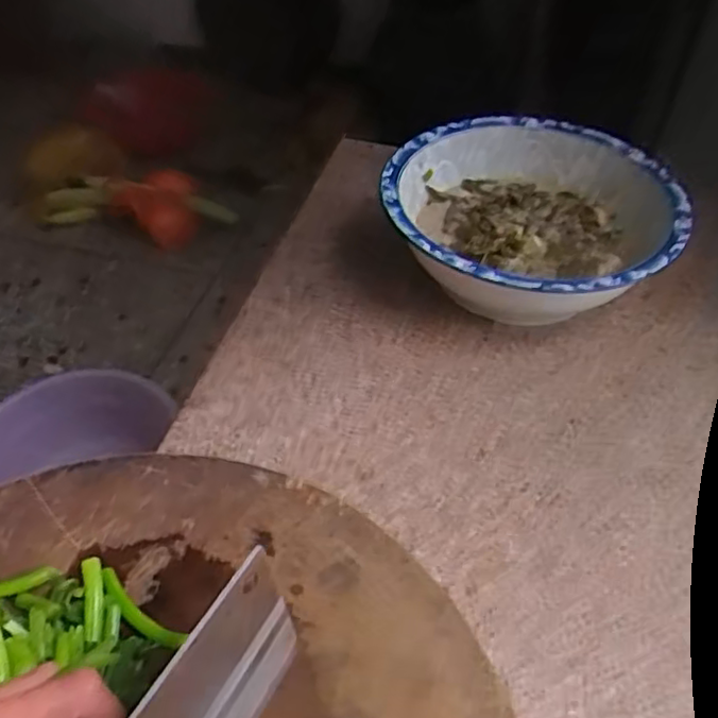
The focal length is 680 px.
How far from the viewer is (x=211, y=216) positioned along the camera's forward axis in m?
1.829

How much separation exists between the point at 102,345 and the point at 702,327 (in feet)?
4.462

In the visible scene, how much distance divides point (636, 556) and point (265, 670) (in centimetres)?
23.1

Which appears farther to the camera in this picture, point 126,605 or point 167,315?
point 167,315

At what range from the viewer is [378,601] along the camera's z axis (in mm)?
342

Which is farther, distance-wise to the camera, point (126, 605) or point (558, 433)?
point (558, 433)

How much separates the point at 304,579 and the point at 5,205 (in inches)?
71.80

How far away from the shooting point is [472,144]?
619mm

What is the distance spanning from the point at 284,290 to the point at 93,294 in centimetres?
136.0

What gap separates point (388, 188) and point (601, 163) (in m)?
0.201

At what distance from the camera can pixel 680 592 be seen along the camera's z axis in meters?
0.384

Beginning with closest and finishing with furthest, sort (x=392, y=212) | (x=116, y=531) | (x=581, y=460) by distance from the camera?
(x=116, y=531), (x=581, y=460), (x=392, y=212)

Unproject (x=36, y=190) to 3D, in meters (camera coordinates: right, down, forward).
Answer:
(-0.872, -0.455, 1.834)

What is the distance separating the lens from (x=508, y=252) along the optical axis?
0.534 meters

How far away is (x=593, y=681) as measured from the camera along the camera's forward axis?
354mm

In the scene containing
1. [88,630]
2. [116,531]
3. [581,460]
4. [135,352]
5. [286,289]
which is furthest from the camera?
[135,352]

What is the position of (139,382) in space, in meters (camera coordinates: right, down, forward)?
(-0.433, 0.047, 1.340)

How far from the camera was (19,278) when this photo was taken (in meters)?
1.734

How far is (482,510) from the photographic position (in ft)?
1.390

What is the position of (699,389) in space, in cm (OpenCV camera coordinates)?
(24.6, 2.2, 49.1)

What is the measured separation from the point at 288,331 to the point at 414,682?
284 mm

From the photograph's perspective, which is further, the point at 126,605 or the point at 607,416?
the point at 607,416

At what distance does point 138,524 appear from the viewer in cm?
36.7
